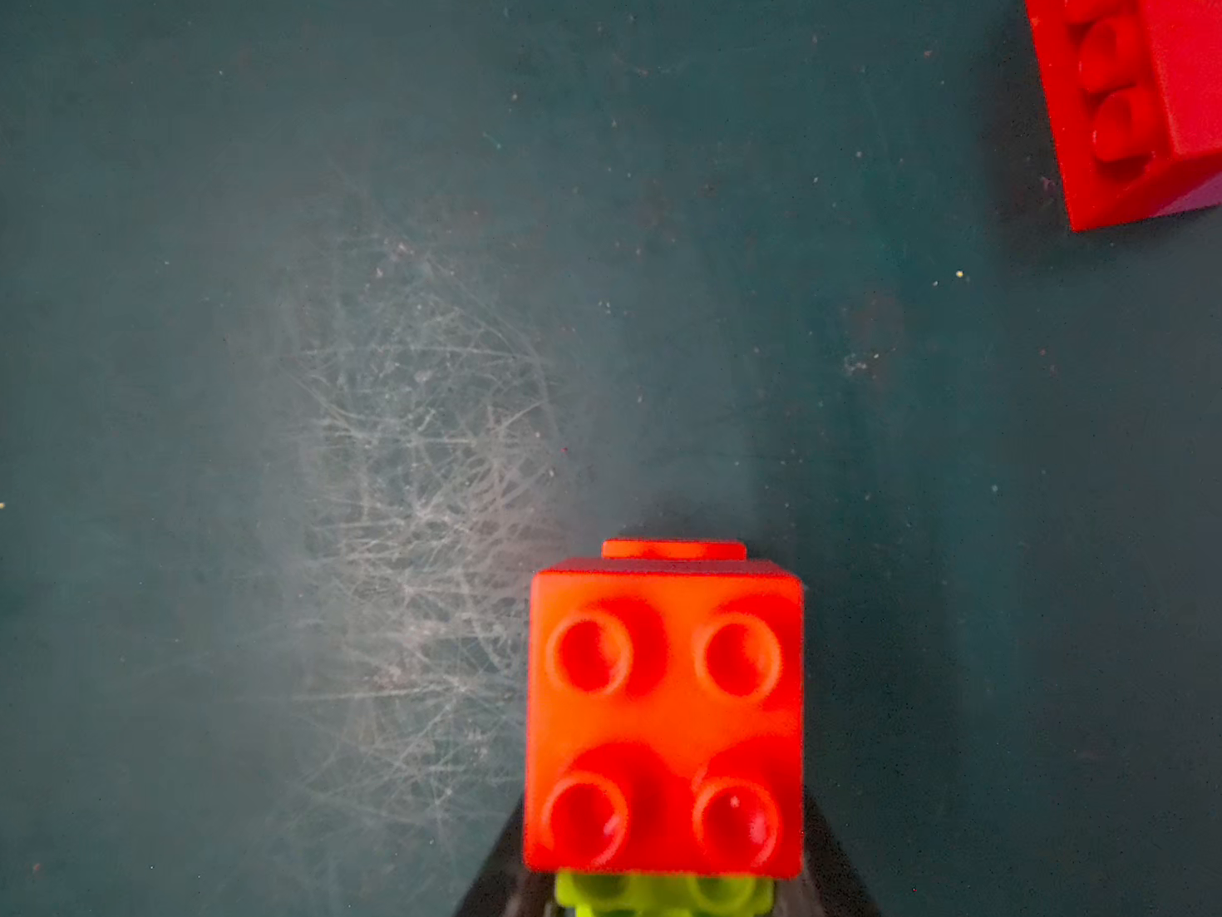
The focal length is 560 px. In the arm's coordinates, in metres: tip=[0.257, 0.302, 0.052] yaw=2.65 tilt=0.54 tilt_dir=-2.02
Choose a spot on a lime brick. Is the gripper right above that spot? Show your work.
Lime brick: pixel (665, 909)
Where the gripper would land: (653, 707)
Gap right in the picture ≈ 0.002 m
Gap up in the picture ≈ -0.007 m
Picture right, in the arm's axes = (cos(yaw), sin(yaw)) = (cos(2.65), sin(2.65)) = (-0.882, 0.472)
Picture up, in the arm's axes = (-sin(yaw), cos(yaw)) = (-0.472, -0.882)
Move = gap right * picture right + gap up * picture up = 0.002 * (-0.882, 0.472) + (-0.007) * (-0.472, -0.882) = (0.002, 0.007) m
Target = tip + move = (0.257, 0.302) + (0.002, 0.007) = (0.259, 0.309) m
Distance to move = sqrt(0.002^2 + 0.007^2) = 0.007 m
Lined up (within 0.02 m)? 0.007 < 0.02, so yes
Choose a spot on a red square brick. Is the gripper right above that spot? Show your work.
Red square brick: pixel (665, 720)
Where the gripper would land: (653, 707)
Gap right in the picture ≈ 0.003 m
Gap up in the picture ≈ 0.021 m (measured in the arm's xy plane; from this camera angle, the point appears below the landing spot)
Picture right, in the arm's axes = (cos(yaw), sin(yaw)) = (cos(2.65), sin(2.65)) = (-0.882, 0.472)
Picture up, in the arm's axes = (-sin(yaw), cos(yaw)) = (-0.472, -0.882)
Move = gap right * picture right + gap up * picture up = 0.003 * (-0.882, 0.472) + 0.021 * (-0.472, -0.882) = (-0.013, -0.017) m
Target = tip + move = (0.257, 0.302) + (-0.013, -0.017) = (0.244, 0.285) m
Distance to move = sqrt((-0.013)^2 + (-0.017)^2) = 0.021 m
Lined up (within 0.02 m)? 0.021 >= 0.02, so no
